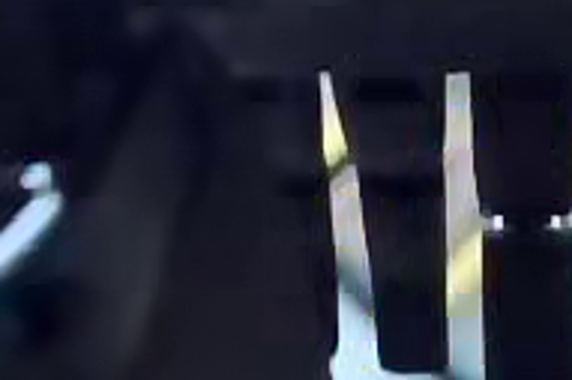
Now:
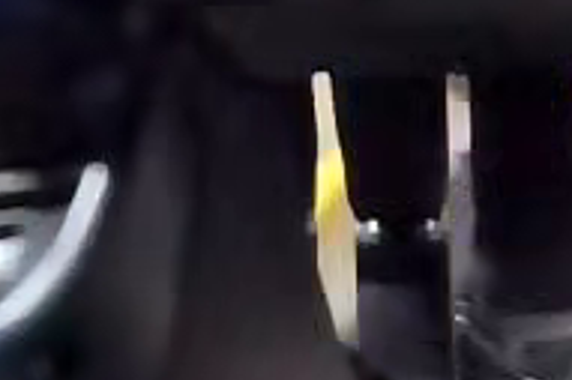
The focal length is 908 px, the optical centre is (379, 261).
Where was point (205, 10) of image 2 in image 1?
on the gripper
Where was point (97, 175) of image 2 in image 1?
moved
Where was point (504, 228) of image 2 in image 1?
moved
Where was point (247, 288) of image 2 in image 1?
on the gripper
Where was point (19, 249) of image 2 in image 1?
moved
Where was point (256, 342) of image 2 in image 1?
on the gripper
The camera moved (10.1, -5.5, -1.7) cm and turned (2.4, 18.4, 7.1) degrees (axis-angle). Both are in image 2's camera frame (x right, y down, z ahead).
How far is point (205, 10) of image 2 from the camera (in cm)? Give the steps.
In image 1: it moves with the camera, so can't triangulate
Depth ≈ 5.8 cm
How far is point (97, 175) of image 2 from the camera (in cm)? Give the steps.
In image 1: it moved, so can't triangulate
Depth ≈ 5.2 cm
